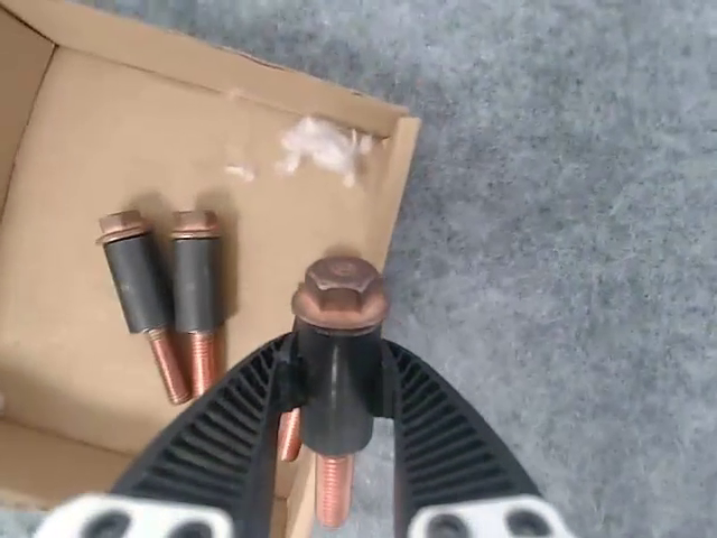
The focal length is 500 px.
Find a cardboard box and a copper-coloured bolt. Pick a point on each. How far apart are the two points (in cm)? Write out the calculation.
Cardboard box: at (126, 112), depth ≈ 19.8 cm
Copper-coloured bolt: at (136, 266), depth ≈ 18.1 cm
Difference across the image ≈ 6.1 cm
Depth difference = 19.8 − 18.1 = 1.7 cm
Straight-line distance = √(difference across the image² + depth difference²) = √(6.1² + 1.7²) = 6.3 cm
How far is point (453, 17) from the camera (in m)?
0.20
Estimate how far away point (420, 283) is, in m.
0.20
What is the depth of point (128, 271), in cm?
18.1
